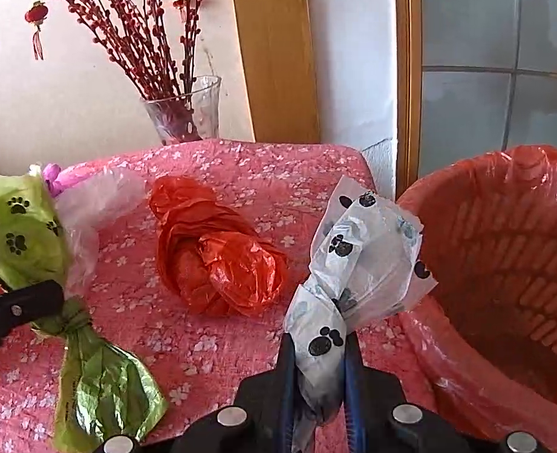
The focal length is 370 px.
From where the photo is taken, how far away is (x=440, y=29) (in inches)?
40.36

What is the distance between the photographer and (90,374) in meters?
0.174

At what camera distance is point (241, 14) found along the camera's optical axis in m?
0.738

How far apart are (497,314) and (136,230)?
39.2cm

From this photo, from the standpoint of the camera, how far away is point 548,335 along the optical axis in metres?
0.345

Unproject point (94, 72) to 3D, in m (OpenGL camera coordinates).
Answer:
(-0.479, 0.396, -0.815)

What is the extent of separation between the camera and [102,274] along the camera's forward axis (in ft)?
0.862

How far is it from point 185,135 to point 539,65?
4.231 ft

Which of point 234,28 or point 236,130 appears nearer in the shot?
point 234,28

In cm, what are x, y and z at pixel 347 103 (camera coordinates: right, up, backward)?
(16.5, 30.8, -88.2)

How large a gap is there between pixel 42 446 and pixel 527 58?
1.552 metres

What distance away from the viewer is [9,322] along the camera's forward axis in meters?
0.140

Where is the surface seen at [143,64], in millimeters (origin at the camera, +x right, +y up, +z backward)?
(-219, 256, -525)

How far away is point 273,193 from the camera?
30.4 cm

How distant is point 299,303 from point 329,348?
2.0 cm

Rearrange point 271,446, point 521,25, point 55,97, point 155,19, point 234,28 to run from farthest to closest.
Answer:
point 521,25 → point 55,97 → point 234,28 → point 155,19 → point 271,446

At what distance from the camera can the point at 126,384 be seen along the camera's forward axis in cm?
17.0

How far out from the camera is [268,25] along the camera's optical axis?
0.752m

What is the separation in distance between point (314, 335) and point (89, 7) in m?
0.589

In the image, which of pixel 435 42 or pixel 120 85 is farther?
pixel 435 42

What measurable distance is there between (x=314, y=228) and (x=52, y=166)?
20.9cm

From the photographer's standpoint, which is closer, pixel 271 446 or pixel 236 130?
pixel 271 446

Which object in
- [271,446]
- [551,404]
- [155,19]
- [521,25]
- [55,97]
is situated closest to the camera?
[271,446]
